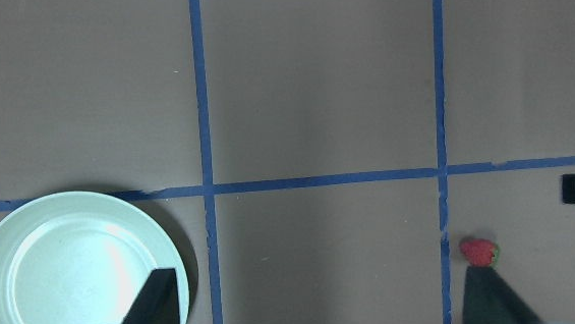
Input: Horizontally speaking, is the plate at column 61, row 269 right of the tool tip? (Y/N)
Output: N
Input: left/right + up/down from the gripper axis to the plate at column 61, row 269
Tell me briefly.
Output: You'd move 0.232 metres left and 0.122 metres down.
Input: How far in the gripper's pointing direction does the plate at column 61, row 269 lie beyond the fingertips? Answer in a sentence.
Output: Projected onto the approach axis, the distance from the fingertips to the plate at column 61, row 269 comes to 0.271 metres.
